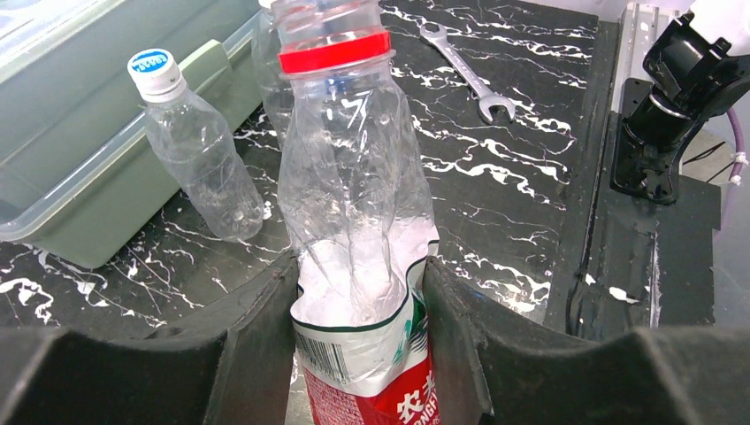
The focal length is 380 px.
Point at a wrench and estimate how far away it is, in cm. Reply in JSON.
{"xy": [491, 99], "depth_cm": 51.7}
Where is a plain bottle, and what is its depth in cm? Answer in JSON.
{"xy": [188, 132], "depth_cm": 28.7}
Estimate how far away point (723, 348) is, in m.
0.03
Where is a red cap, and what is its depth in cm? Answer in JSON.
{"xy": [318, 57], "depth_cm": 9.7}
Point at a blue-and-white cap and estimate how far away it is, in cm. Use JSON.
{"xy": [155, 71], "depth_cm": 25.0}
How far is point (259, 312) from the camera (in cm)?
8.8
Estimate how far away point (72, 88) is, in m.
0.31
